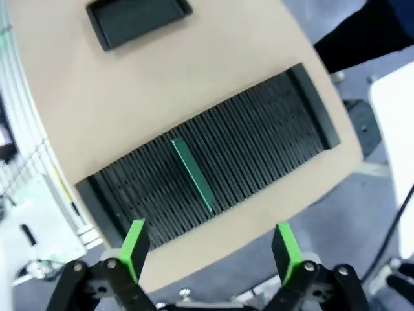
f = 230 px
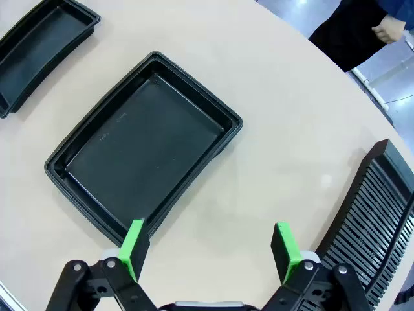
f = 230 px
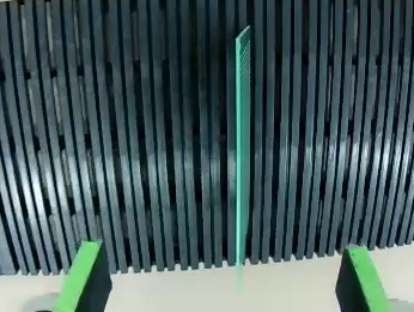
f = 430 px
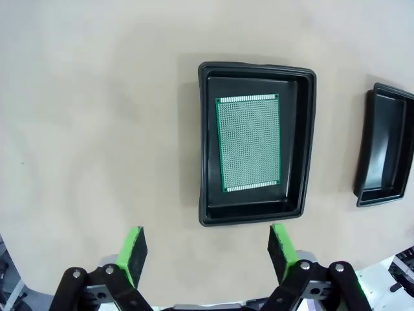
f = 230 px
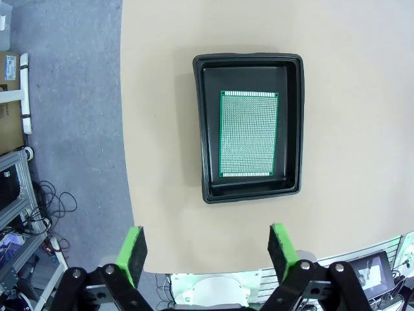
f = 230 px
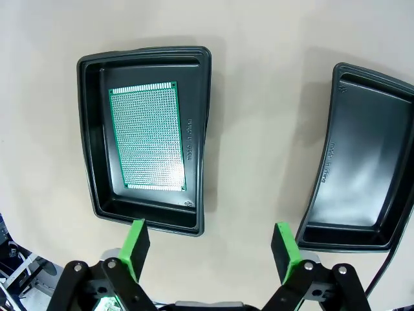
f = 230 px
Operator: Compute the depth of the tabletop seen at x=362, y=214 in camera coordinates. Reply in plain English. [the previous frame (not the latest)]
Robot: Depth: 37.5 cm.
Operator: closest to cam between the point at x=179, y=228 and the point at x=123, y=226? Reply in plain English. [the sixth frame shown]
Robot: The point at x=179, y=228 sits closer.
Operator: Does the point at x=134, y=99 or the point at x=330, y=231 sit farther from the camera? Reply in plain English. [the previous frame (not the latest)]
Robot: The point at x=330, y=231.
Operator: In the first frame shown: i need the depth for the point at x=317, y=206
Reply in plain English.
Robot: Estimated at 143.4 cm.
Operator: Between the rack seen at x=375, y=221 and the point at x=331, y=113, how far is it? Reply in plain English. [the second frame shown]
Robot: approx 17.6 cm
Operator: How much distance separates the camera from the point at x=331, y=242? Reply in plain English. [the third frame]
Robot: Close to 28.2 cm.
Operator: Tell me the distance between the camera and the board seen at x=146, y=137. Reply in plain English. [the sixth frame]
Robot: Depth: 24.5 cm.
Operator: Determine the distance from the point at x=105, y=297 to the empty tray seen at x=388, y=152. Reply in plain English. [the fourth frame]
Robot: I get 43.8 cm.
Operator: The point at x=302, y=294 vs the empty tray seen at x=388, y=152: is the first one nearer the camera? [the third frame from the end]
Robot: Yes
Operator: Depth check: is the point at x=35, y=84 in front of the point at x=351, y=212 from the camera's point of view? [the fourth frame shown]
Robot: Yes
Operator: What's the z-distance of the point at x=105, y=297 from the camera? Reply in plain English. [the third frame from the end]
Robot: 10.1 cm.
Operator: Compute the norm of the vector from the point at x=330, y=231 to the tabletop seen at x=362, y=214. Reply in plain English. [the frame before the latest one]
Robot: Best guess: 7.7 cm.
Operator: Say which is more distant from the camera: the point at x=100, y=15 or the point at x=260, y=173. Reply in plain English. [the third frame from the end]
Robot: My answer is the point at x=260, y=173.
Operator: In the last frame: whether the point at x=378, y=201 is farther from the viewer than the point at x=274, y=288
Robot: No
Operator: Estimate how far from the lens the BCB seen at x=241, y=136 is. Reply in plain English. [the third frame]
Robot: Looks like 24.2 cm.
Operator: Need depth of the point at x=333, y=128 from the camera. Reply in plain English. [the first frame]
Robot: Maybe 40.8 cm.
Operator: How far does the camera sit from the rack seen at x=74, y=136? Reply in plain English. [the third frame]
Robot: That's 24.1 cm.
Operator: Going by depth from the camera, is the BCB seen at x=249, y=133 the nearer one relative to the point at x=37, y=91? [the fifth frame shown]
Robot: Yes
